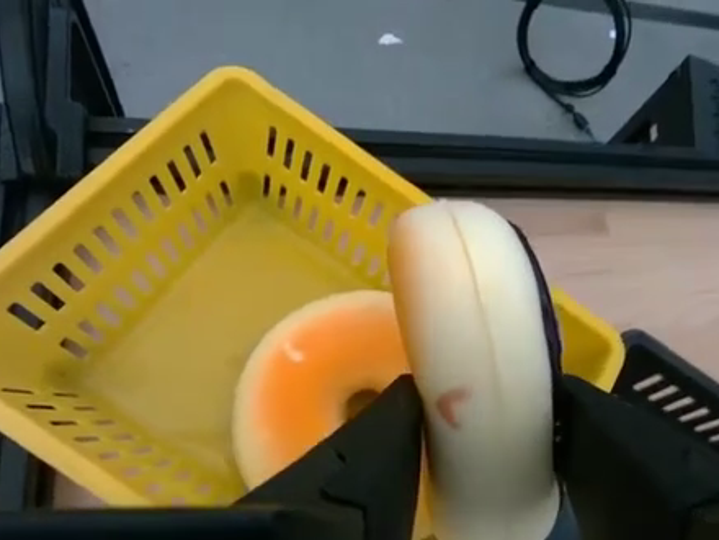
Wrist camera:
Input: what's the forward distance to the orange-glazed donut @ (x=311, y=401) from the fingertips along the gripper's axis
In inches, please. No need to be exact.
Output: Close to 2 inches.
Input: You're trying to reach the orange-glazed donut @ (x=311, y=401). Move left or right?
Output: left
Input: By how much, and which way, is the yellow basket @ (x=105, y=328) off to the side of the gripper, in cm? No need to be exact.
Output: Maybe 12 centimetres to the left.
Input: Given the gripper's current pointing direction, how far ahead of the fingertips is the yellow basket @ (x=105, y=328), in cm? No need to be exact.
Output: It's 6 centimetres.
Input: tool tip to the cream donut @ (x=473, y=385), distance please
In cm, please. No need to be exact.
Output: The cream donut @ (x=473, y=385) is 2 centimetres away.
